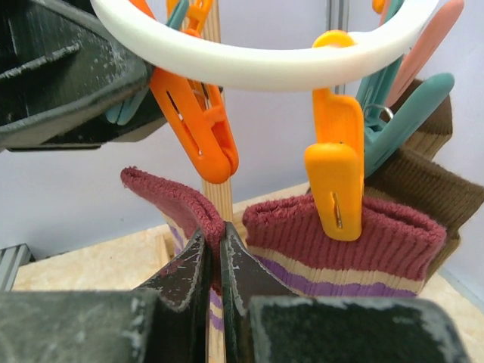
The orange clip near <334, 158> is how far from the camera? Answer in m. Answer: About 0.085 m.
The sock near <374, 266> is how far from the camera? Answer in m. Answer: About 0.119 m.
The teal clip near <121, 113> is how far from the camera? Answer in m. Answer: About 0.126 m.
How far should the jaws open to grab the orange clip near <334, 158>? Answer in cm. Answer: About 1.6 cm.
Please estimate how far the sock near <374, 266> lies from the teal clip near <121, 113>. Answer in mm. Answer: About 111 mm.
